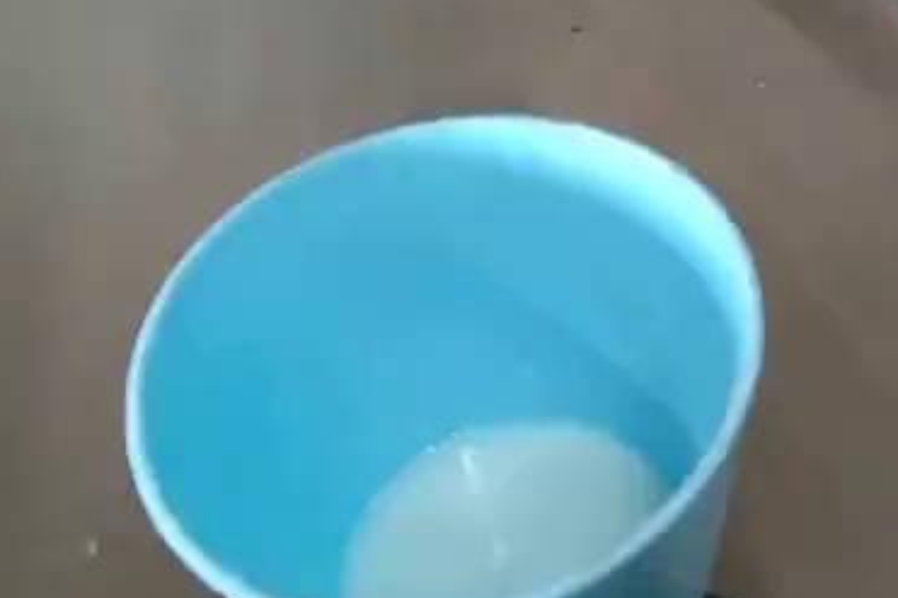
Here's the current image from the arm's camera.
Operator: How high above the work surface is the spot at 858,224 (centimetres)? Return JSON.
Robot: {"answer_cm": 0.0}
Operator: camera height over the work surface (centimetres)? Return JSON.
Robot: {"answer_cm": 16.1}
